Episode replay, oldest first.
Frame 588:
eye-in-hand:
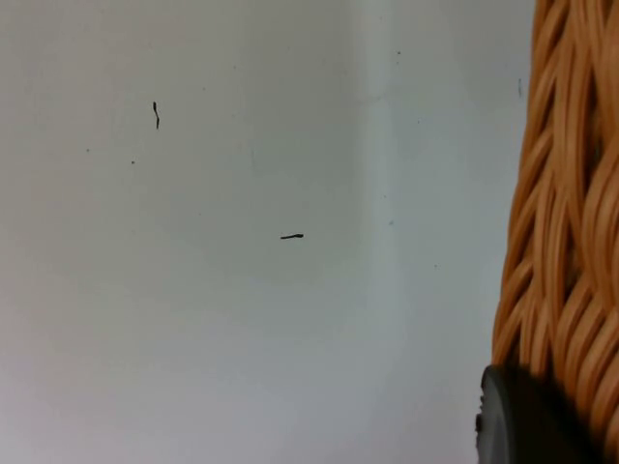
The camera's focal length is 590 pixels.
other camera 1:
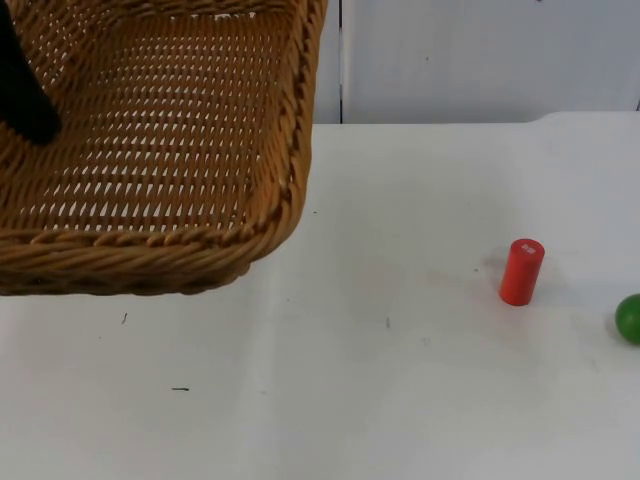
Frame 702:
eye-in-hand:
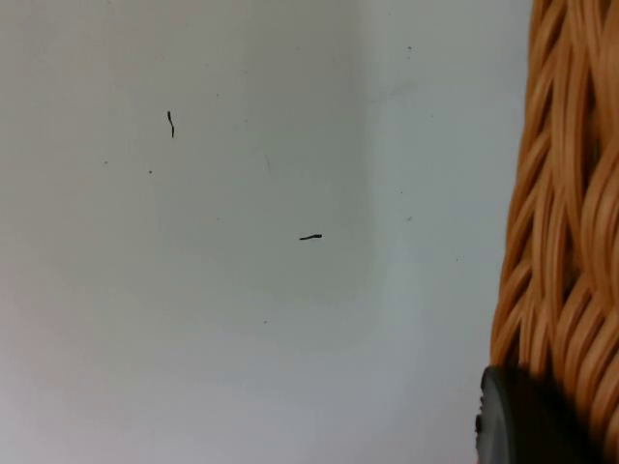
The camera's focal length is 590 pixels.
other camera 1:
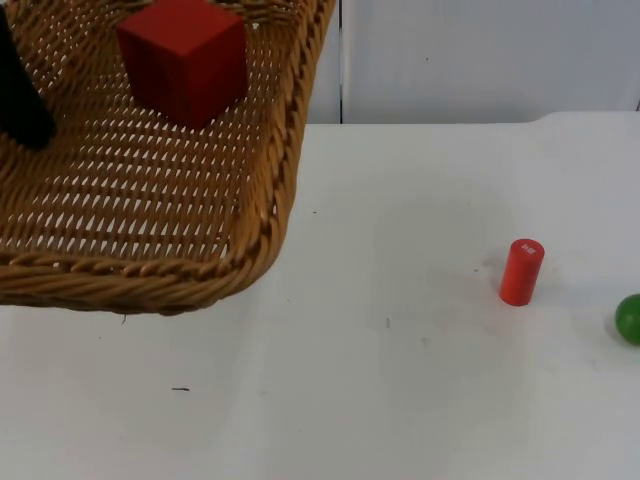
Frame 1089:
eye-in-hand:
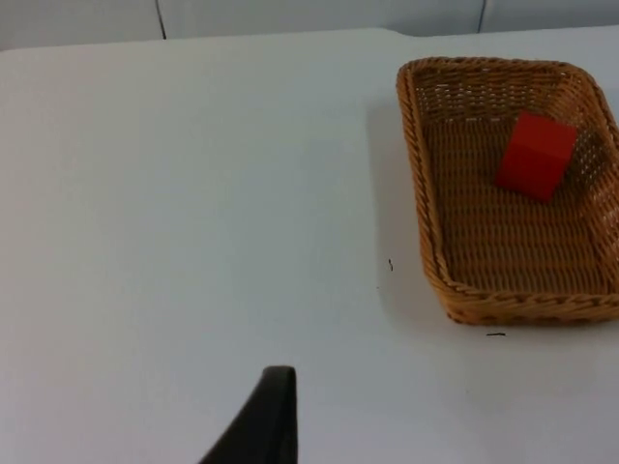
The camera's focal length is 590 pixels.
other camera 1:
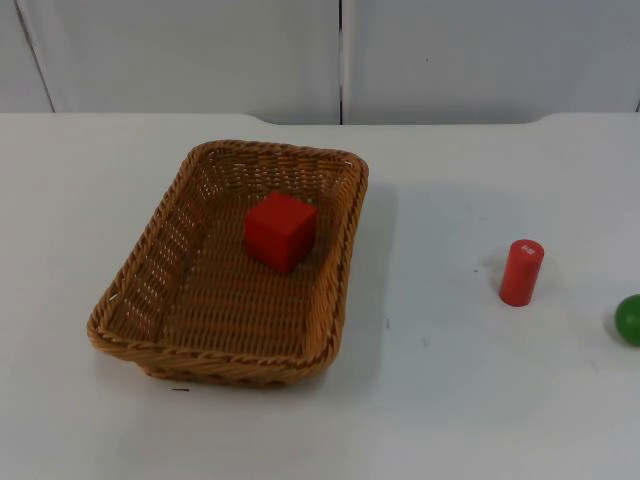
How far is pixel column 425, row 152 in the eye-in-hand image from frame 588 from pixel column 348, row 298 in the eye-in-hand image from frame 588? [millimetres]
105mm
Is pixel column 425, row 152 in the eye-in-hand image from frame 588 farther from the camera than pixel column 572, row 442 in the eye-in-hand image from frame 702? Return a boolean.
true
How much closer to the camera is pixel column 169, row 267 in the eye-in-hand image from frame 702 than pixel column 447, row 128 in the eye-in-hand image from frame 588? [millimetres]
58mm
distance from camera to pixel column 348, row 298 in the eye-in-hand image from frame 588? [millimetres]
372mm
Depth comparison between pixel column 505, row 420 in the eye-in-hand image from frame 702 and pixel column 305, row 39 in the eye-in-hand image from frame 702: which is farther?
pixel column 305, row 39 in the eye-in-hand image from frame 702
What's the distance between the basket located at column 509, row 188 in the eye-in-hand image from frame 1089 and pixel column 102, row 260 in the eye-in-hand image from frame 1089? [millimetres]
361mm
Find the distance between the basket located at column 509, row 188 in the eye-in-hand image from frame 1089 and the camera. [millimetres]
534mm
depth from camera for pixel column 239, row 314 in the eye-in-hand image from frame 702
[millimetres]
343mm
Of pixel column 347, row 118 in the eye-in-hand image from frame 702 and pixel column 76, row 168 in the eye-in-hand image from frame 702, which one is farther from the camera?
pixel column 347, row 118 in the eye-in-hand image from frame 702
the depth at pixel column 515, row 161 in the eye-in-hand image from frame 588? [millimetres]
408mm
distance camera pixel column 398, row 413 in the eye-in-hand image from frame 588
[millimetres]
402mm
